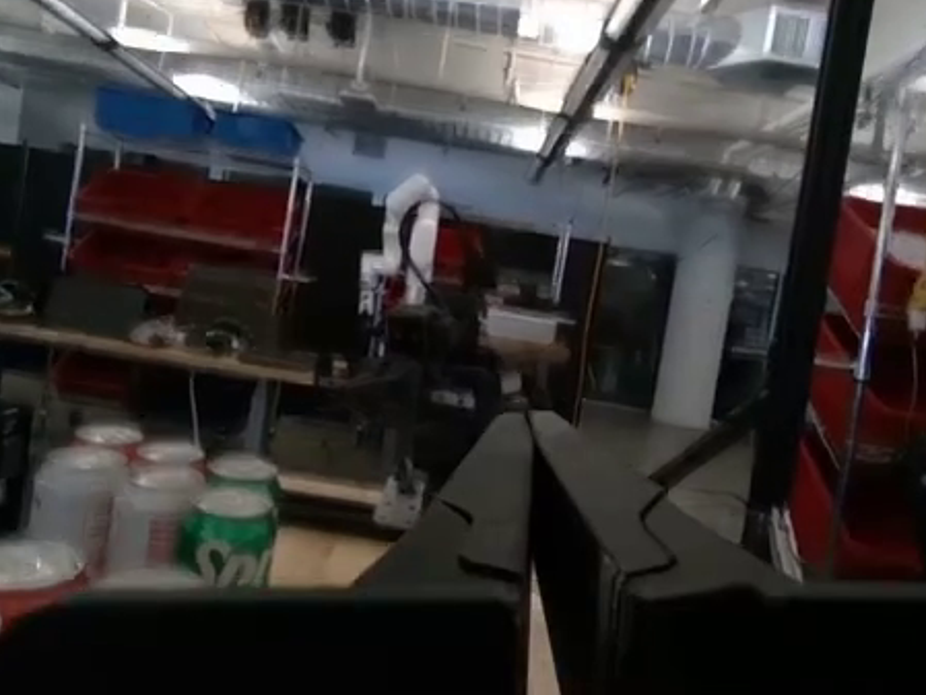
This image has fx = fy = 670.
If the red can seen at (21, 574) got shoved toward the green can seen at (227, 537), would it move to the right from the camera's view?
yes
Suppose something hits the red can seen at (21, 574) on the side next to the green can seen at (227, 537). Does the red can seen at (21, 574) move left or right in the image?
left
